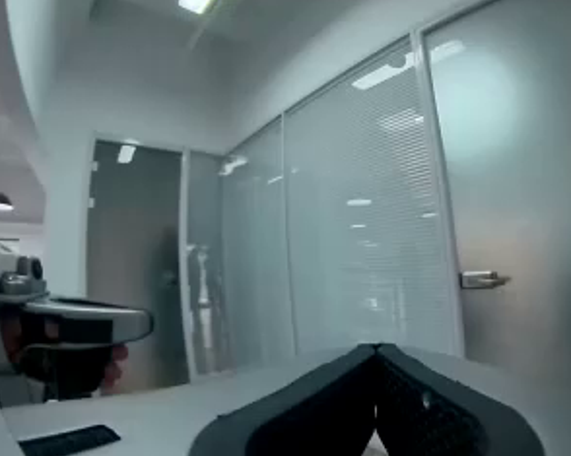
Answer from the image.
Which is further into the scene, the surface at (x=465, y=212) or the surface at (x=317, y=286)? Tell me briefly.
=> The surface at (x=317, y=286) is further.
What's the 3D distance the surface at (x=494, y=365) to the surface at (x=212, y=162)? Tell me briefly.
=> Best guess: 301 cm.
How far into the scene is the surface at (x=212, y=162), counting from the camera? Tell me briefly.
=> Its depth is about 314 cm.
